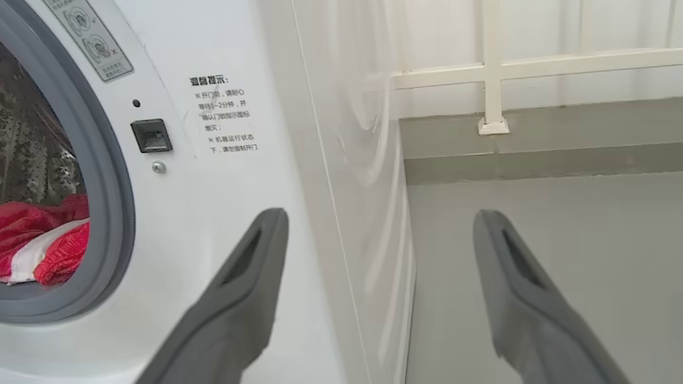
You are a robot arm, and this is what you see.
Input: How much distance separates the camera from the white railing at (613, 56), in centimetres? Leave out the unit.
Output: 106.3
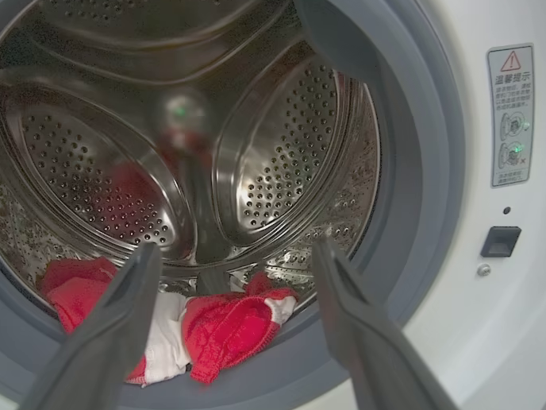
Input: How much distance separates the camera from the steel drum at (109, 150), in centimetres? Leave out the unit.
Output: 54.8
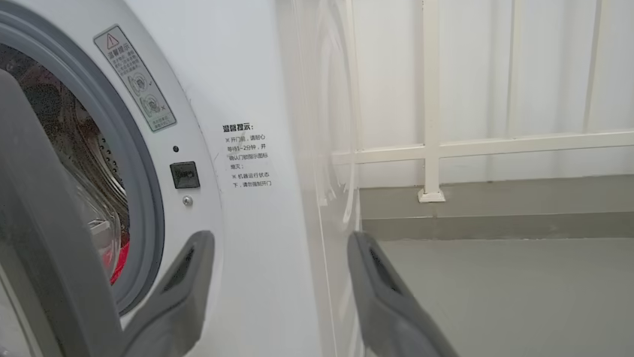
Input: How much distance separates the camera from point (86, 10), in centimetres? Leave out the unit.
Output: 26.1
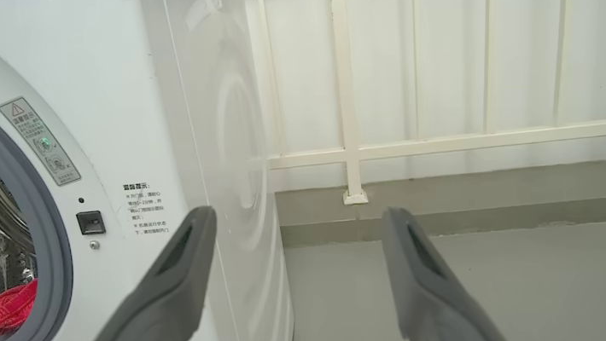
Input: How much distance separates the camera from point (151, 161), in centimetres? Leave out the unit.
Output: 33.0
